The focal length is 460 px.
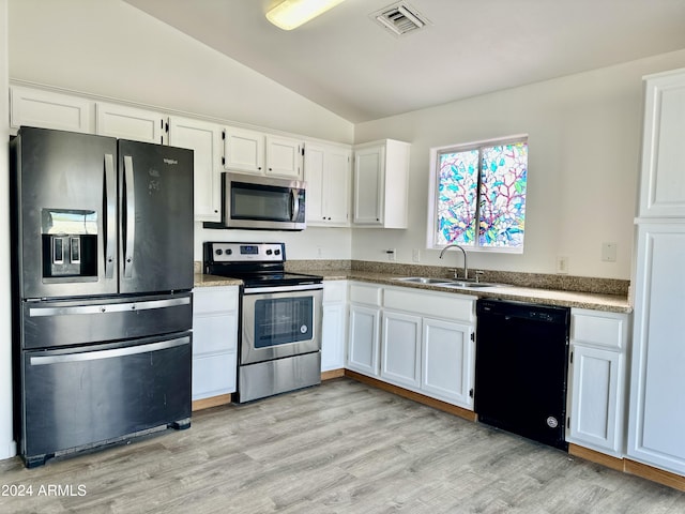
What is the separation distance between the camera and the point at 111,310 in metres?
2.59

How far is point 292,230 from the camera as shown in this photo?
4.34 m

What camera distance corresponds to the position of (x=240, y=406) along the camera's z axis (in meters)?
3.38

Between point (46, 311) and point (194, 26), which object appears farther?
point (194, 26)

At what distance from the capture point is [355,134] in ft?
16.0

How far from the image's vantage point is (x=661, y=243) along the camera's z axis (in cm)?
239

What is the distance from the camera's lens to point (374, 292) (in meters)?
3.84

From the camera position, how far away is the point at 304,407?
11.1 ft

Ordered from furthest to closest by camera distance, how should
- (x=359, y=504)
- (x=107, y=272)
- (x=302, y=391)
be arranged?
(x=302, y=391)
(x=107, y=272)
(x=359, y=504)

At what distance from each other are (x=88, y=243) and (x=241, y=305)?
114 centimetres

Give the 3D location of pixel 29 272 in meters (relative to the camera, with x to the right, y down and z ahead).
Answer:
(-1.59, 0.08, 2.35)

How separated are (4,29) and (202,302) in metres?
1.88

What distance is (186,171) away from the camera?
2855 mm

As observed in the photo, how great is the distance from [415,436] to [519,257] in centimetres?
155

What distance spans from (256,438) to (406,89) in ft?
9.65

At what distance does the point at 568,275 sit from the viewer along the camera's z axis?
10.6ft

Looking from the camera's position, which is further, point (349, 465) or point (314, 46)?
point (314, 46)

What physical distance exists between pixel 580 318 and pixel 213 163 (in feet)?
9.00

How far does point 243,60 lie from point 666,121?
3.14 m

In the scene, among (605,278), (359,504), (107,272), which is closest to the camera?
(359,504)

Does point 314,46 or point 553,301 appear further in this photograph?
point 314,46

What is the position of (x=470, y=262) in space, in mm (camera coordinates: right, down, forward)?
(1066, 49, 3852)

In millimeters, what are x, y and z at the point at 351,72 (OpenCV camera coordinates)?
(75, -1515, 3791)
